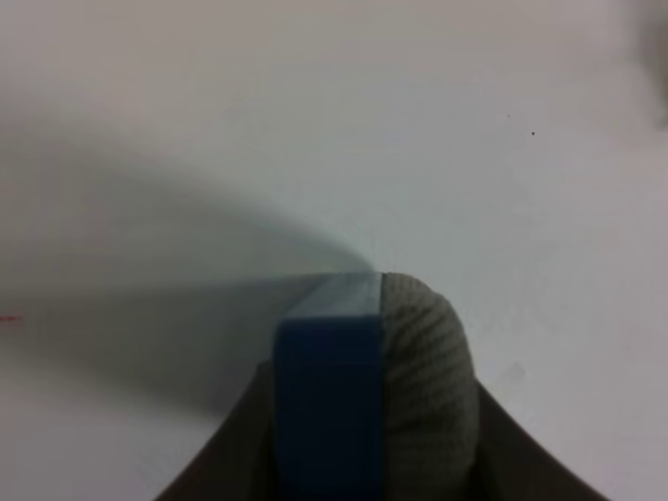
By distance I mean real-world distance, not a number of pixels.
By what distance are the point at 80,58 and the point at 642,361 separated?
0.657ft

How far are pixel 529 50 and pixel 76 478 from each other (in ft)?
0.563

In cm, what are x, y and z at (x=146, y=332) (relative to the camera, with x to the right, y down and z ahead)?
(-4.5, 2.0, 16.3)

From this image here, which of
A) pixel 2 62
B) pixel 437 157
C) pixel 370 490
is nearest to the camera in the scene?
pixel 370 490

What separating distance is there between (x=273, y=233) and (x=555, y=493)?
111 millimetres

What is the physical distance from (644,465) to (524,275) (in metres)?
0.089

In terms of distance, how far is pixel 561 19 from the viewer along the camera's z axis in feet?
0.680

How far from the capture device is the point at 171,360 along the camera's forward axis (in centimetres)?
16.6

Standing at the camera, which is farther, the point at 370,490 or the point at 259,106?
the point at 259,106

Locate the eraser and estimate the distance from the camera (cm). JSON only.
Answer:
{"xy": [371, 397], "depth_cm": 8.1}

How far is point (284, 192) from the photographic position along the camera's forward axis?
0.175 meters

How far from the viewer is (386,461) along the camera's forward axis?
8.2cm

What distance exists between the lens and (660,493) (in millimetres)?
240

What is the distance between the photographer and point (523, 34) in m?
0.202

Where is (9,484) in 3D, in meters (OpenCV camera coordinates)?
(-0.074, 0.053, 0.153)

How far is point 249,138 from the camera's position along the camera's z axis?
17.0cm

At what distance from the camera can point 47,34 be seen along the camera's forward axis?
5.89 inches

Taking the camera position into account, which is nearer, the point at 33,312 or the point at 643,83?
the point at 33,312
